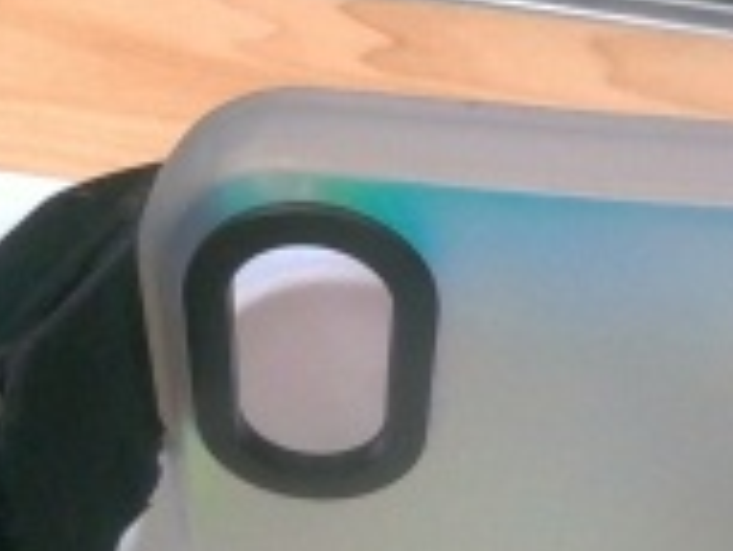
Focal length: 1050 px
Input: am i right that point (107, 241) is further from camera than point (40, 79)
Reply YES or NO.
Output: NO.
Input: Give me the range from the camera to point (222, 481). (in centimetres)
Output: 8.9
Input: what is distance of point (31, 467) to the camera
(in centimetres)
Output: 7.2
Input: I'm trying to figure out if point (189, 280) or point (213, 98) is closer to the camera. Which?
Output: point (189, 280)
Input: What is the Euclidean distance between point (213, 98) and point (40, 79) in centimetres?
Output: 5.1
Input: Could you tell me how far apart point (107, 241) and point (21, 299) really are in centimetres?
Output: 0.9
